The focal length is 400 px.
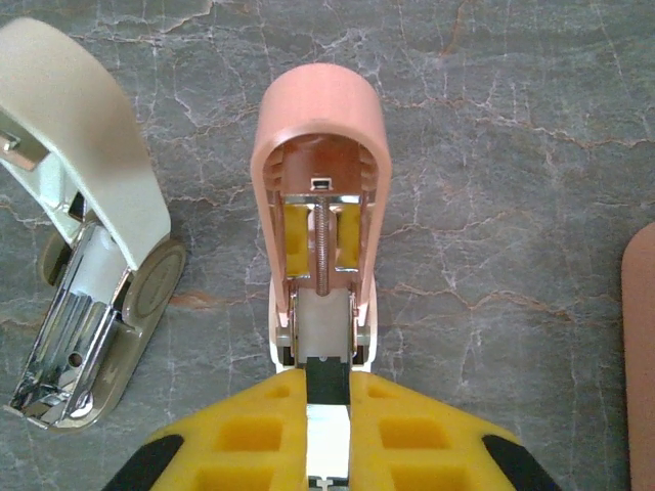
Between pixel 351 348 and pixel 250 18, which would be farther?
pixel 250 18

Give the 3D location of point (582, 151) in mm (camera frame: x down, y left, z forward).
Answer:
(-29, -80, 126)

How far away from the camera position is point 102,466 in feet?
0.401

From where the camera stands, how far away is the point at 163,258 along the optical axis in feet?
0.346

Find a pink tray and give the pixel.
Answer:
[642,358]

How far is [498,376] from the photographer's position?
123 mm

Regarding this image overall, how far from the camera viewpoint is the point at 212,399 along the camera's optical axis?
12.3 centimetres

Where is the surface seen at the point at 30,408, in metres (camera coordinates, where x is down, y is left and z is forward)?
(0.044, 0.079, 0.104)

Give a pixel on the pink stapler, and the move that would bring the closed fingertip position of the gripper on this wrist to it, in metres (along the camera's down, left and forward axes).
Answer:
(318, 153), offset (-0.051, 0.003, -0.022)

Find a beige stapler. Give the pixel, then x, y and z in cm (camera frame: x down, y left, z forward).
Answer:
[97, 174], at (-1.2, 4.0, 6.8)

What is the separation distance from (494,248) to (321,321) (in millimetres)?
61

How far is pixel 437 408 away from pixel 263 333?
66mm

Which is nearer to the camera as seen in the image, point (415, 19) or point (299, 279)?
point (299, 279)

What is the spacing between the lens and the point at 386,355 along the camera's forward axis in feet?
0.404

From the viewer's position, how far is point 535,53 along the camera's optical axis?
0.127m

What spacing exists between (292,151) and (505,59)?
0.094 metres

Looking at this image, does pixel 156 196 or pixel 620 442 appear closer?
pixel 156 196

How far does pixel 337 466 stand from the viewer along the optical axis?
101 millimetres

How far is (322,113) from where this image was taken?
0.060m

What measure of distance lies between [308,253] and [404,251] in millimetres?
46

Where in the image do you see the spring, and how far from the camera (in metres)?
[325,247], 0.087 metres
